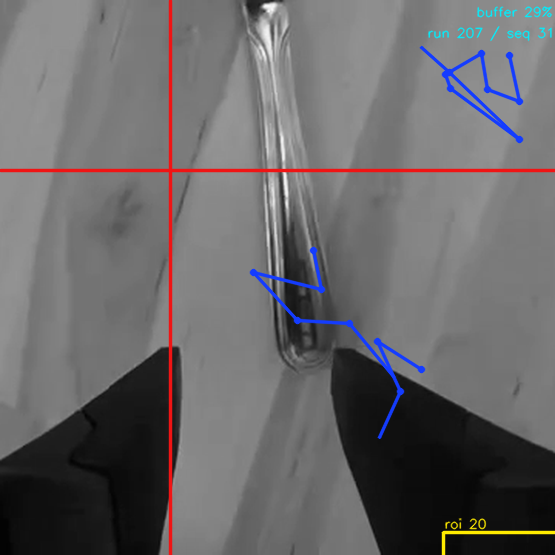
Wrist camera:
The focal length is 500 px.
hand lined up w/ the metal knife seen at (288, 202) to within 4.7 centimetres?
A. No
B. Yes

B

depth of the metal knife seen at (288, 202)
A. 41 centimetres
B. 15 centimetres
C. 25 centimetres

B

